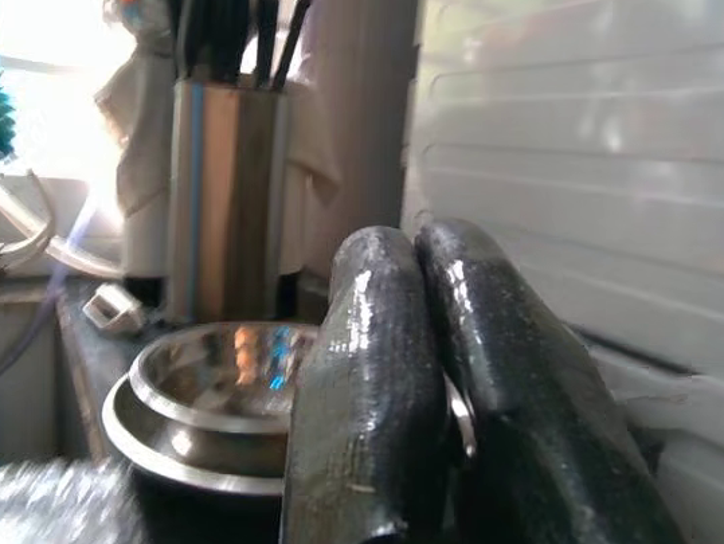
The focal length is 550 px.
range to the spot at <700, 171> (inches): 16.2
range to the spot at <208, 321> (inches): 19.8
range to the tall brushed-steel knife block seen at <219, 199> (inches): 19.1
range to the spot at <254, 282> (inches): 20.2
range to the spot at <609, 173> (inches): 18.5
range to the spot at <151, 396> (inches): 11.2
